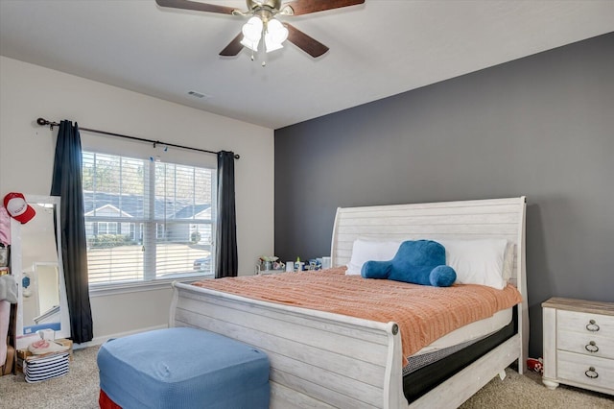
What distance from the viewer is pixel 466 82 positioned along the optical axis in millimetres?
3568

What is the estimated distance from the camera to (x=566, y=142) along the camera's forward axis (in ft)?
9.89

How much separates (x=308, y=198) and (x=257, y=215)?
77cm

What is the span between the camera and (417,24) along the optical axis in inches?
106

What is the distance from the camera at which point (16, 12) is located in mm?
2537

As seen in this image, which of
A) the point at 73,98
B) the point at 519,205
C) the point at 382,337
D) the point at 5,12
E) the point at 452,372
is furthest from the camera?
the point at 73,98

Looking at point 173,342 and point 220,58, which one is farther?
point 220,58

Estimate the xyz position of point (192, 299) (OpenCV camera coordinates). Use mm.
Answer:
(-831, 685, 2750)

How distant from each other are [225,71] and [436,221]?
2.38 metres

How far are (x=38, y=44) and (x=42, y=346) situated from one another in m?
2.37

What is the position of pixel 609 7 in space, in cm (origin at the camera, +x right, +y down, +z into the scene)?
(198, -129, 249)

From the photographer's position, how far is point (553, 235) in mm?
3057

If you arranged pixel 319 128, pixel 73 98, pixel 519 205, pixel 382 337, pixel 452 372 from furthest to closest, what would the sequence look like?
pixel 319 128
pixel 73 98
pixel 519 205
pixel 452 372
pixel 382 337

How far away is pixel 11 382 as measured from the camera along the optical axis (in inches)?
110

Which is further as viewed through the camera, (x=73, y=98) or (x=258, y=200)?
(x=258, y=200)

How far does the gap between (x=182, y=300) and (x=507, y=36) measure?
3.16m

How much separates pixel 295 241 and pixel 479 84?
2876mm

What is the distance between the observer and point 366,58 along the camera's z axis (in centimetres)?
322

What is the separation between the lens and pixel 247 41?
7.51ft

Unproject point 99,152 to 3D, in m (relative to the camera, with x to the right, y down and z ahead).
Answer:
(-2.07, -0.52, 3.79)

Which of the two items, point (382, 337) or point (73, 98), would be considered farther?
point (73, 98)

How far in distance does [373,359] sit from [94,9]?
271 cm

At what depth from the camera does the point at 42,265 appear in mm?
3342
